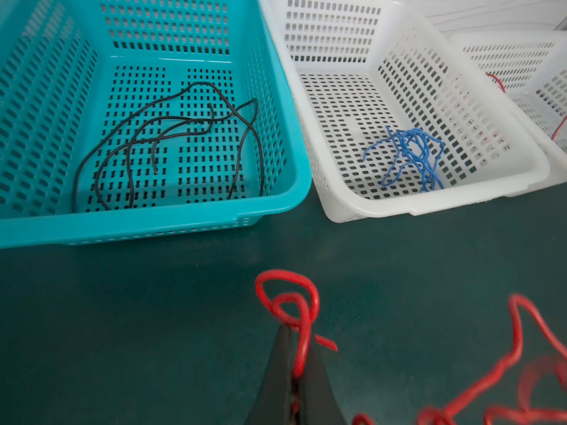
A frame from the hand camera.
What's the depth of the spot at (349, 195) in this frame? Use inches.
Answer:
7.2in
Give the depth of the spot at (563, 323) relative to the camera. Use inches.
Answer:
11.0in
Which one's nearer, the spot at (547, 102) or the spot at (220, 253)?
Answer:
The spot at (220, 253)
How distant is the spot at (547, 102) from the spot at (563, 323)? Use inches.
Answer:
17.3in
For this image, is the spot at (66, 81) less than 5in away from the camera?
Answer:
No
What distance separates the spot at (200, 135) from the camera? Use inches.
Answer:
12.6in
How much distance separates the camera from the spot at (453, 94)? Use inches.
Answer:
12.6in
